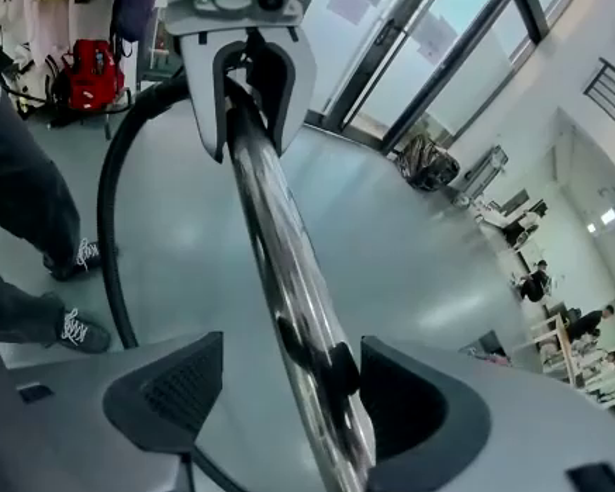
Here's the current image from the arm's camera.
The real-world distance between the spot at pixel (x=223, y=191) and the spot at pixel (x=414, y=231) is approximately 1.56 m.
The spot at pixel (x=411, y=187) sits 2.35 m from the camera.
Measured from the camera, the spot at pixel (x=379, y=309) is 1.09 m away.
